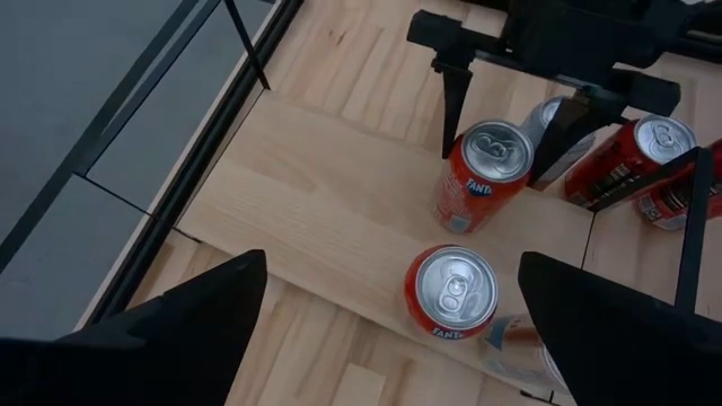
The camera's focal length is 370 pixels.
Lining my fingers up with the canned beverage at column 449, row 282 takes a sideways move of 4.7 cm to the right.
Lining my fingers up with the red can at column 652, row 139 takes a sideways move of 25.3 cm to the right.
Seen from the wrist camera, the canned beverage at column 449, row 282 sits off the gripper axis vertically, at 7.5 cm down.
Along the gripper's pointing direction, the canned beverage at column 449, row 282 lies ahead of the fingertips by 11.5 cm.
